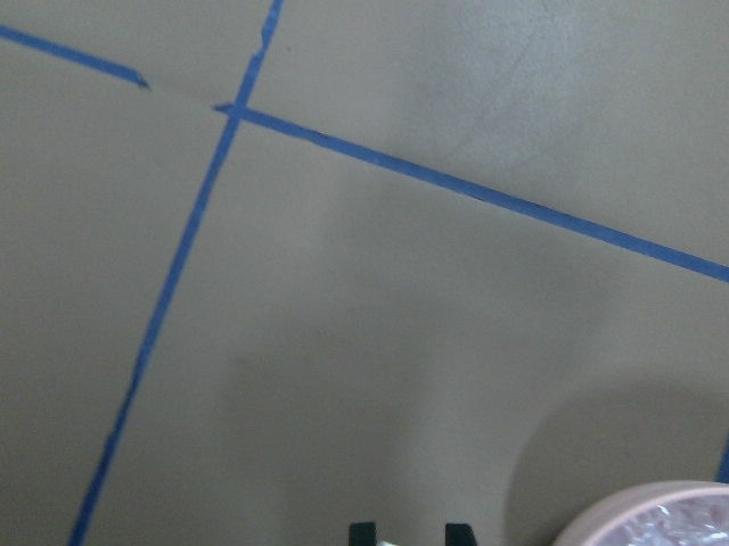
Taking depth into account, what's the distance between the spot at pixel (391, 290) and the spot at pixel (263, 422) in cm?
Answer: About 13.1 cm
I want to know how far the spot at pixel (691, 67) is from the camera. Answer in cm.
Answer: About 37.5 cm
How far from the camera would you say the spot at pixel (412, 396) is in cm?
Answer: About 36.9 cm
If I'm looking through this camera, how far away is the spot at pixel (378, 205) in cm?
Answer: About 38.3 cm
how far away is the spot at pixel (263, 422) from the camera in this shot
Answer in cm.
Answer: About 37.6 cm
